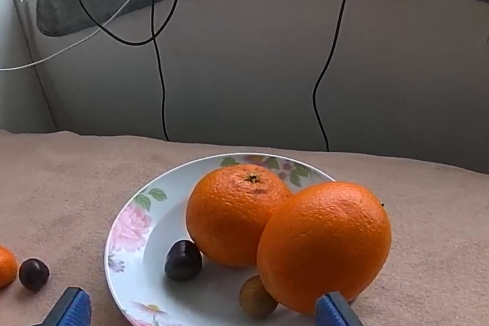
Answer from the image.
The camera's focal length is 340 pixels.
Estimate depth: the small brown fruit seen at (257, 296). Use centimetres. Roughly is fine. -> around 20 cm
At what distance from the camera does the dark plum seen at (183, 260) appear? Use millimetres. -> around 224 mm
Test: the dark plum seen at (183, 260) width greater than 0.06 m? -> no
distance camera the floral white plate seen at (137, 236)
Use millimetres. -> around 248 mm
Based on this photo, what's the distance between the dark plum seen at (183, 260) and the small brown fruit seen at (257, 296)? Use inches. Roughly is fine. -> around 2 in
